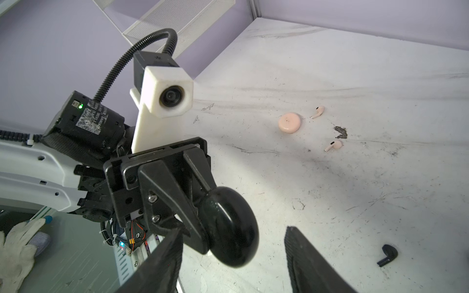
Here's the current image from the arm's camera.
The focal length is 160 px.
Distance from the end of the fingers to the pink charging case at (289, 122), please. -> 13 in.
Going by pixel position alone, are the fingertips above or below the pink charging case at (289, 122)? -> Below.
